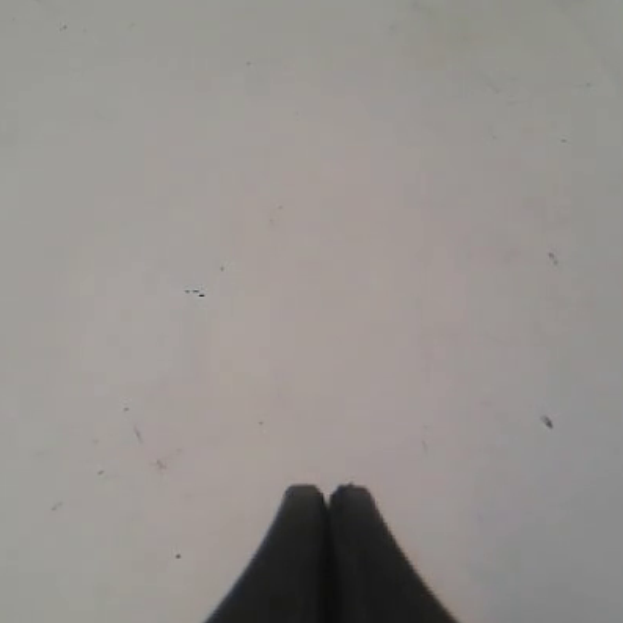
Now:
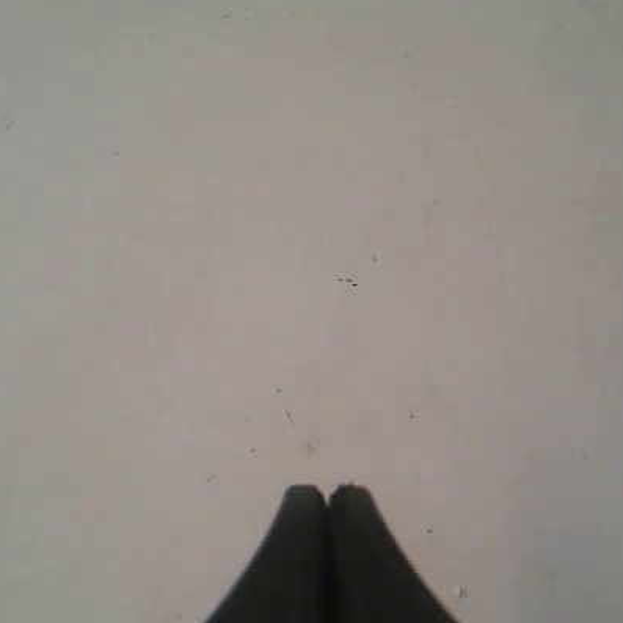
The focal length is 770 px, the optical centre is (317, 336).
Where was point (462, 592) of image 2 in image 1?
hidden
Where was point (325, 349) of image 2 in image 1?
[174, 362]
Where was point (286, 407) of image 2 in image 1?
[135, 425]
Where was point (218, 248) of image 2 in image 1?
[61, 267]
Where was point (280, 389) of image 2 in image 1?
[128, 408]
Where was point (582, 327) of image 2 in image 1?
[421, 322]
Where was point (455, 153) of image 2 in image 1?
[298, 158]
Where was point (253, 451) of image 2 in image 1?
[101, 474]
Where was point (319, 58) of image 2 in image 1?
[161, 68]
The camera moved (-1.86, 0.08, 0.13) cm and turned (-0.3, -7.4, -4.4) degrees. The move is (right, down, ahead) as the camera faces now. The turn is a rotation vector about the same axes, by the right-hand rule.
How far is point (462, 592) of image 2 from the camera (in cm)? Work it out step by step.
Same point in image 1: hidden, so can't triangulate
Estimated depth ≈ 21.4 cm
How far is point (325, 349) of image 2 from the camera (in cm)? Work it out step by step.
Same point in image 1: (174, 362)
Lens distortion: small
Corrected for the turn = (174, 362) rotated by (0.3, 7.4, 4.4) degrees = (274, 350)
Parallax in x = 274 - 325 = -51 px
Pixels from centre = 274 - 317 = -43 px
Depth = (focal length · move right - pixels from centre · move ahead) / parallax = (770 · (-1.86) - (-43) · 0.13) / (-51) = (-1432.2 - (-5.59)) / (-51) = -1426.61 / (-51) = 28.0 cm
